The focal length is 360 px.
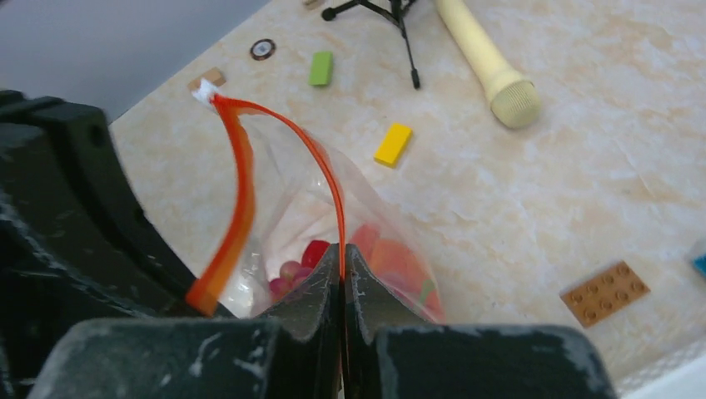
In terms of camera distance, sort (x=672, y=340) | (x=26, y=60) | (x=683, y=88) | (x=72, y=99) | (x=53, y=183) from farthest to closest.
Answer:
(x=72, y=99) > (x=26, y=60) > (x=683, y=88) > (x=672, y=340) > (x=53, y=183)

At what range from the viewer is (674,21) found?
413 millimetres

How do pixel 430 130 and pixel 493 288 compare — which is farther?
pixel 430 130

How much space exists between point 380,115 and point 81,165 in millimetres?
366

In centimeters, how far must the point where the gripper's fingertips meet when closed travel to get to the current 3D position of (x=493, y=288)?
24.3

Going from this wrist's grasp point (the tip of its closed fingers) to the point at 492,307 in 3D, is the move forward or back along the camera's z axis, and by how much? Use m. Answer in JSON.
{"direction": "forward", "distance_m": 0.185}

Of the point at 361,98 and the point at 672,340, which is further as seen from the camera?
the point at 361,98

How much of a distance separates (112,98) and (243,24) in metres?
0.243

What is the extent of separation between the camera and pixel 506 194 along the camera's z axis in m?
0.374

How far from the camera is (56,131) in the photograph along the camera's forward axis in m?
0.106

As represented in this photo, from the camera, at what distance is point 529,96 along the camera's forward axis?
36.4cm

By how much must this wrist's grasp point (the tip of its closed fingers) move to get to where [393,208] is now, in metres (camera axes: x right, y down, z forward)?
(0.047, -0.014, 0.243)

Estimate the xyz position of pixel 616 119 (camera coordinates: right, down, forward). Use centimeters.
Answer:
(28.2, -8.9, 38.1)

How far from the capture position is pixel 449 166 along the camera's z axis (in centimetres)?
39.8

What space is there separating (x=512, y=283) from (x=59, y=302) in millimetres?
336

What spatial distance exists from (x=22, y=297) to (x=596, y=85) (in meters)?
0.502

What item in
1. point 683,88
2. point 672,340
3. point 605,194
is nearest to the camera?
point 672,340

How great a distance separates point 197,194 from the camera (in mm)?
453

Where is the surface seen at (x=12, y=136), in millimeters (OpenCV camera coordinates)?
(-87, -17, 91)

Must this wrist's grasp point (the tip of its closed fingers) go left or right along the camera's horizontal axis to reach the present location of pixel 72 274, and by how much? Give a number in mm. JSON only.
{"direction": "left", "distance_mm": 74}

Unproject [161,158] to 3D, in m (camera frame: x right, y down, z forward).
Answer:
(-0.261, -0.060, 0.488)

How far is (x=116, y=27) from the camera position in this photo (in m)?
0.516

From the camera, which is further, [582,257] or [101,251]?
[582,257]

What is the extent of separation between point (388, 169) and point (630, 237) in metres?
0.244

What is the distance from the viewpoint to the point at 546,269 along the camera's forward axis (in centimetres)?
33.7

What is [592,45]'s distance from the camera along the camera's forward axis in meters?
0.423

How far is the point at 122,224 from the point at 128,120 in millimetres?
497
